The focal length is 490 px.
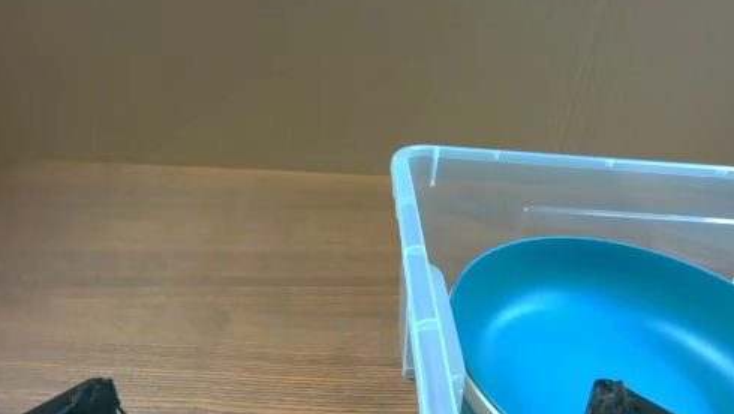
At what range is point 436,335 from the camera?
0.557ft

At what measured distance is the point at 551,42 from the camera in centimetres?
55.9

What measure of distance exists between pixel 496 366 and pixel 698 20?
49.3 cm

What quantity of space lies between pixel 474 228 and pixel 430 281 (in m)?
0.169

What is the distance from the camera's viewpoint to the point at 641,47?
0.567m

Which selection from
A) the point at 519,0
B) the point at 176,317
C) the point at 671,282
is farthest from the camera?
the point at 519,0

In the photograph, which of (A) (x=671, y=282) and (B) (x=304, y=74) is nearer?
(A) (x=671, y=282)

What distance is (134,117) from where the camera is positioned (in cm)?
57.8

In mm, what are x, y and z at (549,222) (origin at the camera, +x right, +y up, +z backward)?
(135, -12, -365)

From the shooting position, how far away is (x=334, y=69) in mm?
562

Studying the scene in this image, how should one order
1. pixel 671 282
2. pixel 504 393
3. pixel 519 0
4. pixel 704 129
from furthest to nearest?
pixel 704 129 > pixel 519 0 > pixel 671 282 > pixel 504 393

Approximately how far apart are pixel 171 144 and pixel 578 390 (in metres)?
0.515

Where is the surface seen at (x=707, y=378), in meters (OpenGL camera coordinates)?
(0.206, -0.104, -0.291)

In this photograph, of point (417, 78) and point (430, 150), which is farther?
point (417, 78)

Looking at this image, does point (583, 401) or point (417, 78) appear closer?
point (583, 401)

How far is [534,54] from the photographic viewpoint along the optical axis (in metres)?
0.565

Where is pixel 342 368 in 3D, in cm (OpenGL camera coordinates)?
(-1.7, -10.9, -32.4)

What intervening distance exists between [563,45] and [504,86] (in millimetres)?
76

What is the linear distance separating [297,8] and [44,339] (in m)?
0.394

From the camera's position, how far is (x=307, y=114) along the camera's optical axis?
1.922 feet

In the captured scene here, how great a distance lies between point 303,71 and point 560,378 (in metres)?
0.418

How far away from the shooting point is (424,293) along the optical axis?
0.192 meters

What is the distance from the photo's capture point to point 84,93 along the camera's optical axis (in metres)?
0.562
